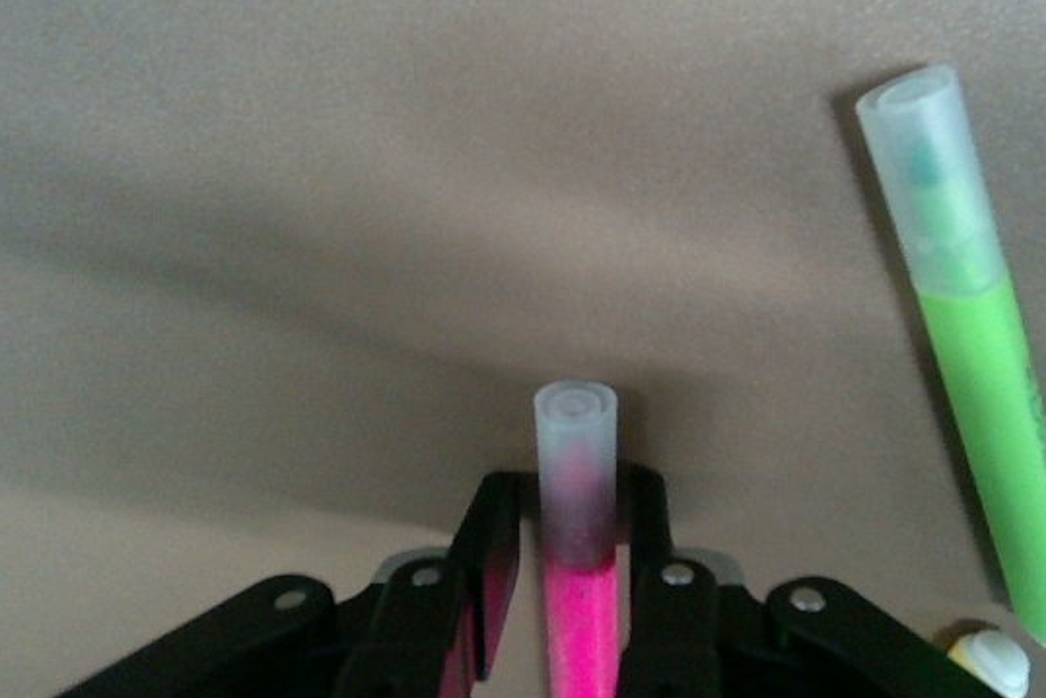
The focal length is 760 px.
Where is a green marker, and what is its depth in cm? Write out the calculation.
Location: (988, 395)
Edge pixels: (941, 380), (1028, 352)
Apparent size = √((1028 − 941)² + (380 − 352)²) = 91 px
Actual size ≈ 1.5 cm
Depth = focal length × actual size ÷ apparent size = 760 × 1.5 ÷ 91 = 12.5 cm
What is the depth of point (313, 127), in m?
0.13
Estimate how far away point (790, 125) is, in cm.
12.6
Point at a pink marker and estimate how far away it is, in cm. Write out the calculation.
Location: (580, 605)
Edge pixels: (542, 552), (614, 551)
Apparent size = √((614 − 542)² + (552 − 551)²) = 72 px
Actual size ≈ 1.4 cm
Depth = focal length × actual size ÷ apparent size = 760 × 1.4 ÷ 72 = 14.8 cm
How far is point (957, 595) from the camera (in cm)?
17.1
